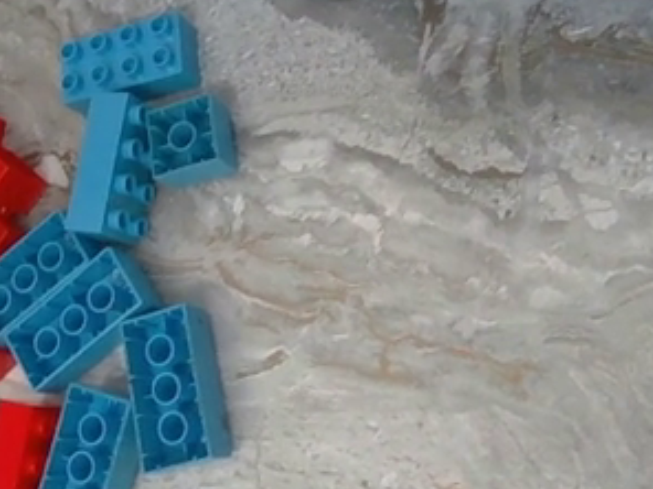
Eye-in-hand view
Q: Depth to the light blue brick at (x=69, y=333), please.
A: 14.6 inches.
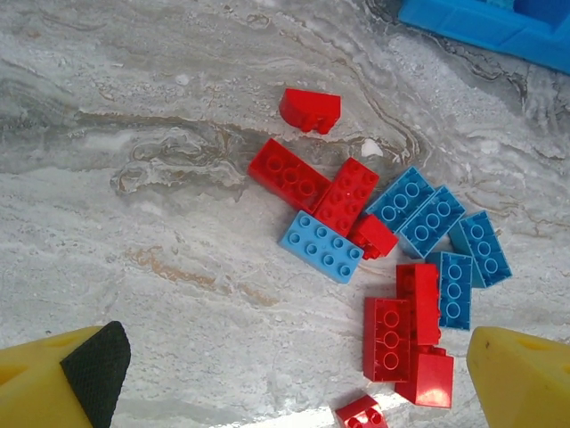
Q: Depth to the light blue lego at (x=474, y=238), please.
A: 12.2 inches.
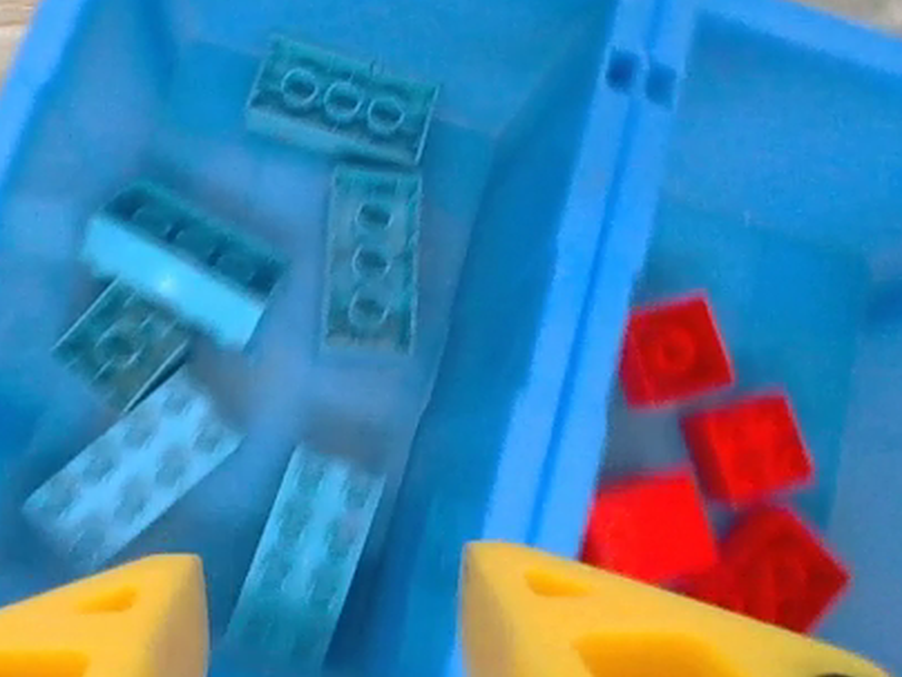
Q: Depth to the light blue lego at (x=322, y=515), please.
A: 11.0 inches.
